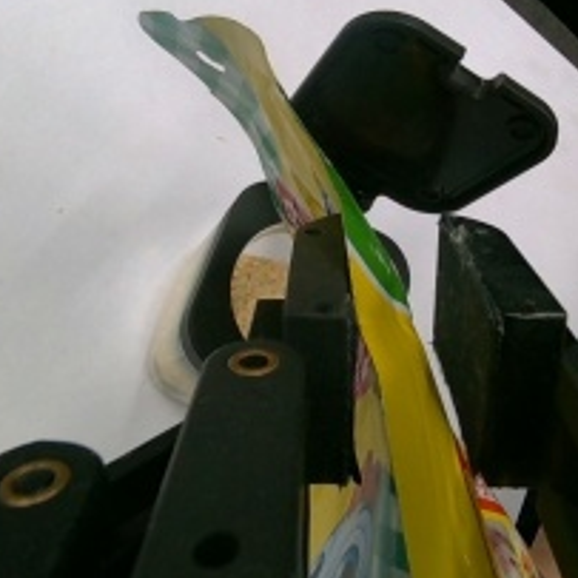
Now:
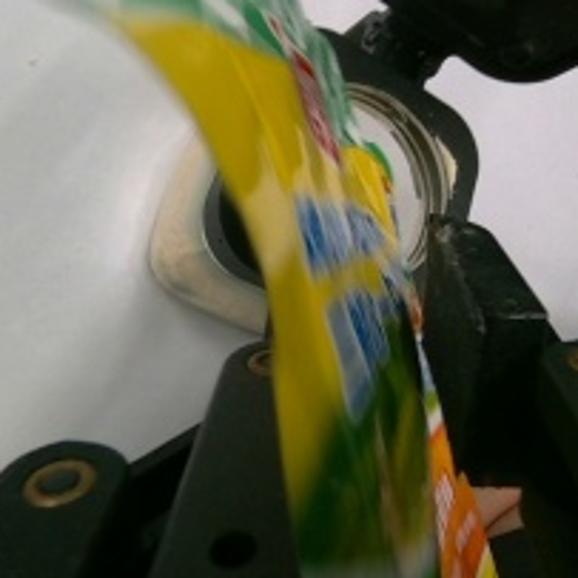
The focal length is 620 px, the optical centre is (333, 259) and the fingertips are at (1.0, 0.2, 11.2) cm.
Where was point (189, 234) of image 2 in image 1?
[180, 343]
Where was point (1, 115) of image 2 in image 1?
[33, 252]
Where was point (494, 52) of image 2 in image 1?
[411, 191]
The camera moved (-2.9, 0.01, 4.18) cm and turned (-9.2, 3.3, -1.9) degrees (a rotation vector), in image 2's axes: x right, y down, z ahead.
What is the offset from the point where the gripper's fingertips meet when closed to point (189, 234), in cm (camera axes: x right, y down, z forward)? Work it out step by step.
Match in image 1: (180, 343)
Lens distortion: small
With the camera's turn undone = (180, 343) rotated by (9.2, -3.3, 1.9) degrees = (142, 238)
Shift in x = 142 - 189 = -47 px
Pixels from centre = 142 - 333 = -191 px
Depth = (focal length * move right - pixels from centre * move ahead) / shift = (620 * (-2.9) - (-191) * 4.18) / (-47) = (-1798 - (-798.38)) / (-47) = -999.62 / (-47) = 21.3 cm
Right of the camera = (x - centre x) * depth / focal length = (189 - 333) * 21.3 / 620 = -4.9 cm
Down from the camera = (y - centre y) * depth / focal length = (234 - 259) * 21.3 / 620 = -0.9 cm
Offset = (right, down, depth) - fingertips = (-4.9, -0.9, 21.3) - (1.0, 0.2, 11.2) = (-5.9, -1.1, 10.1) cm
Is that point where the fingertips would close? no
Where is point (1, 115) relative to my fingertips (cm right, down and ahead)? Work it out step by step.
Match in image 1: (33, 252)
Lens distortion: small, but the shift is too small to rely on once the turn is undone
Estimated depth ~ 20.3 cm
Right of the camera ~ -11.0 cm
Down from the camera ~ -4.8 cm
Offset = (right, down, depth) - fingertips = (-11.0, -4.8, 20.3) - (1.0, 0.2, 11.2) = (-12.0, -5.0, 9.1) cm
Is that point where the fingertips would close? no
